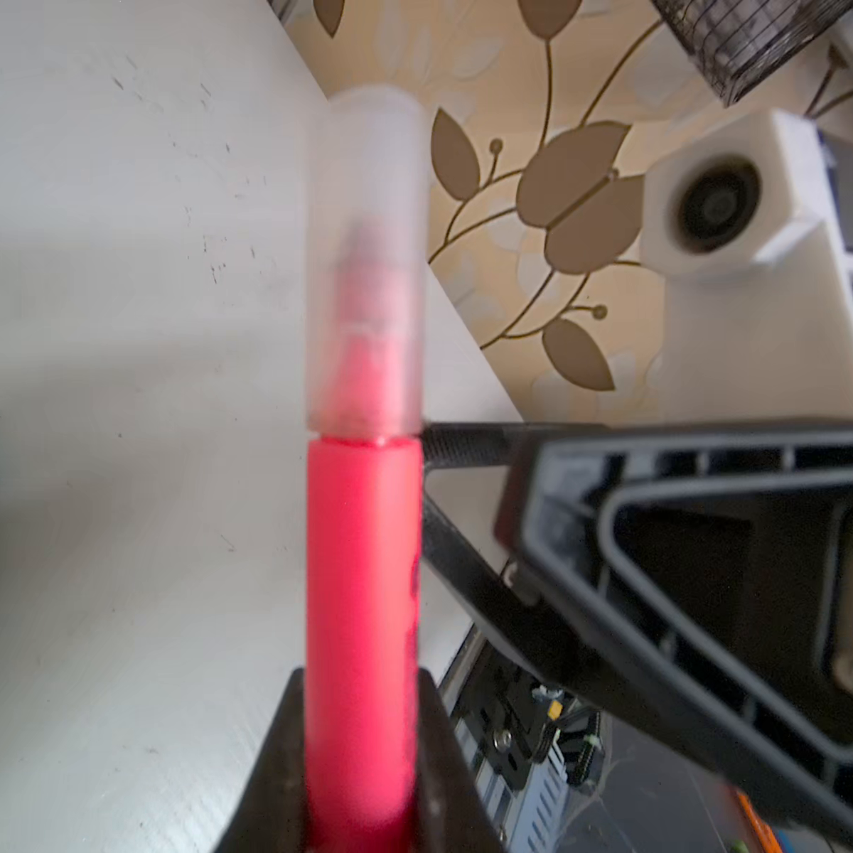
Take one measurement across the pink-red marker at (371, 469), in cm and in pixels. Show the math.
Real size ≈ 1.5 cm
Edges: (308, 468), (421, 470)
Size in the image = √((421 − 308)² + (470 − 468)²) = 113 px
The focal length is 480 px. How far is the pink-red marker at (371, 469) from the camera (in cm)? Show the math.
Depth = focal length × real size ÷ size in the image = 480 × 1.5 ÷ 113 = 6.4 cm
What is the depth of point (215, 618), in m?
0.244
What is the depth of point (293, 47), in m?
0.619
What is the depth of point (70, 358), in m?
0.251
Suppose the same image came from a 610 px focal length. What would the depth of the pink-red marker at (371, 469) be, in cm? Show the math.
Depth = focal length × real size ÷ size in the image = 610 × 1.5 ÷ 113 = 8.1 cm
